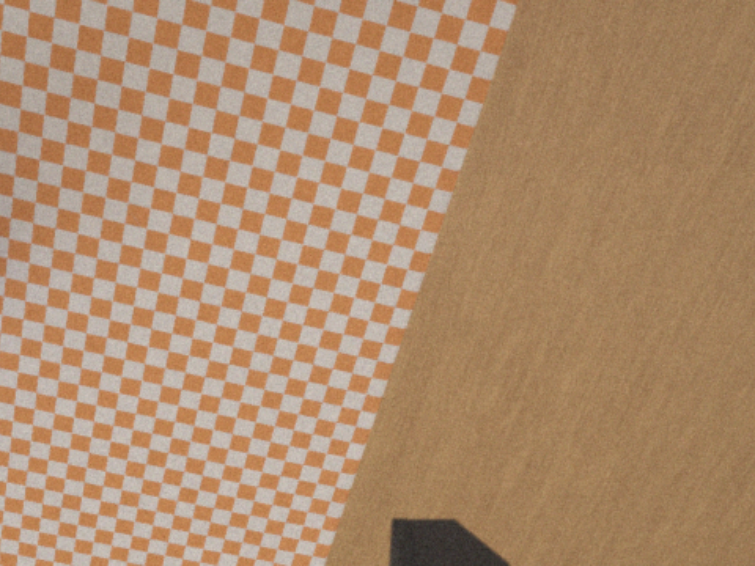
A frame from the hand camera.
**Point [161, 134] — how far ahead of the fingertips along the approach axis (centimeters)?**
26.4 centimetres.

